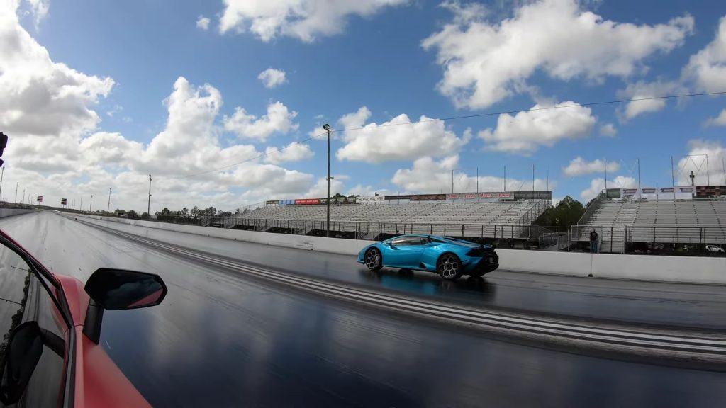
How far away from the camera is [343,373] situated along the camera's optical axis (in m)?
3.82

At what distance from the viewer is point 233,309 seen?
248 inches

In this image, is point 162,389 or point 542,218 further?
point 542,218

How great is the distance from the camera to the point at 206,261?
13.1 m

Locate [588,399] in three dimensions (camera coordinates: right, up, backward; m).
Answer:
(1.96, -1.70, -3.40)

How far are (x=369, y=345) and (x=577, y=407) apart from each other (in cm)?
225

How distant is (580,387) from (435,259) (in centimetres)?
757

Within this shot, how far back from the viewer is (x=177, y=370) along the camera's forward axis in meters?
3.75

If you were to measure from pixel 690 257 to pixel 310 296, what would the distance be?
1272 cm

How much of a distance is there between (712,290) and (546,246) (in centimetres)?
1601

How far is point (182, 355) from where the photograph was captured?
4.16 metres

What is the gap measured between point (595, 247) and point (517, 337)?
19.5m

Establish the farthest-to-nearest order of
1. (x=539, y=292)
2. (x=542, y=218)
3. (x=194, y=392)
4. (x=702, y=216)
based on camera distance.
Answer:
(x=542, y=218), (x=702, y=216), (x=539, y=292), (x=194, y=392)

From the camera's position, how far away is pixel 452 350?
4648 mm

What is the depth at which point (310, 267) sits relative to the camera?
13.1m

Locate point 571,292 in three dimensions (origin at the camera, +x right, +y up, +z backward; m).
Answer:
(5.03, -2.15, -9.48)

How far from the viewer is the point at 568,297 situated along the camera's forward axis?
880 cm

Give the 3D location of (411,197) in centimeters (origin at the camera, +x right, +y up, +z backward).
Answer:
(790, 98, -6378)

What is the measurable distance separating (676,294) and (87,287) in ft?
40.1

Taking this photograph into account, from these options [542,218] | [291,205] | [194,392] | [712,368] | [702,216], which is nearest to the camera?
[194,392]

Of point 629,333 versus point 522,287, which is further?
point 522,287

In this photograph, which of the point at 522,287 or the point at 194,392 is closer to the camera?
the point at 194,392

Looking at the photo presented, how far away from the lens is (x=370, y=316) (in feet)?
20.5
